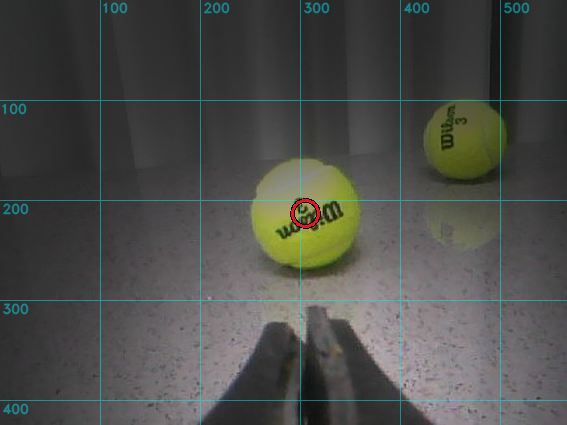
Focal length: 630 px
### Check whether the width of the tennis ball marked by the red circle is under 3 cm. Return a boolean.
False

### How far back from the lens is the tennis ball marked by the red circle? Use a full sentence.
Relative to the camera, the tennis ball marked by the red circle sits at a depth of 36.3 cm.

